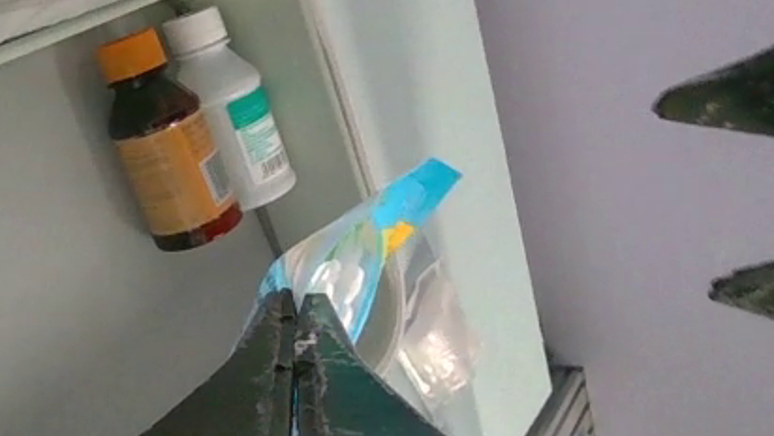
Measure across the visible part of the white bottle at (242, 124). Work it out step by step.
Physical span ≈ 10.0 cm
Endpoints: (187, 16), (279, 196)
Apparent span = √((279 - 187)² + (196 - 16)²) = 202 px
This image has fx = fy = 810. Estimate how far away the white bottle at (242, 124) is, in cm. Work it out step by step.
Distance from the camera = focal length · physical span / apparent span = 810 · 10.0 / 202 = 40.1 cm
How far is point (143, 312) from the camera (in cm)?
39.2
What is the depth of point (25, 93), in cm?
34.6
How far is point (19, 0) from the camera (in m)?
0.25
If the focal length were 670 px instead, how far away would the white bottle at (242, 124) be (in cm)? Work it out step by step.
Distance from the camera = focal length · physical span / apparent span = 670 · 10.0 / 202 = 33.2 cm
